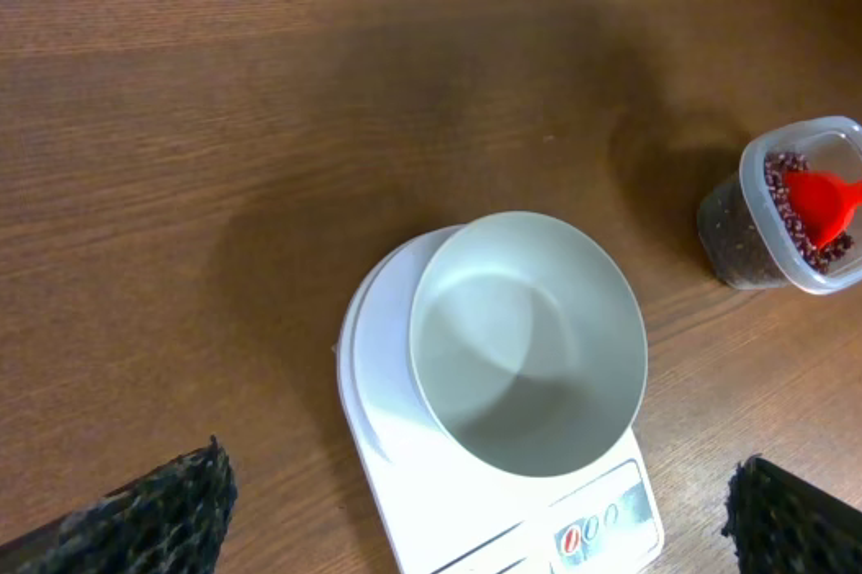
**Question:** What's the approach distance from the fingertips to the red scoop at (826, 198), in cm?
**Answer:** 30.9

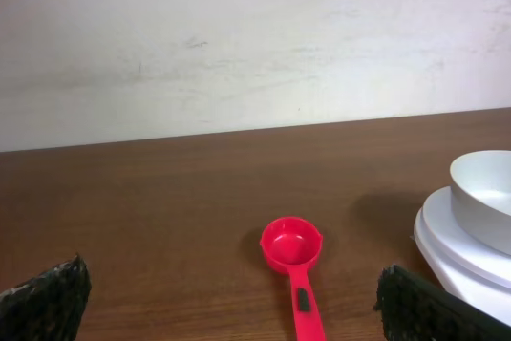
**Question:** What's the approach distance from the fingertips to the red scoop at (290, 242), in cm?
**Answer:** 18.6

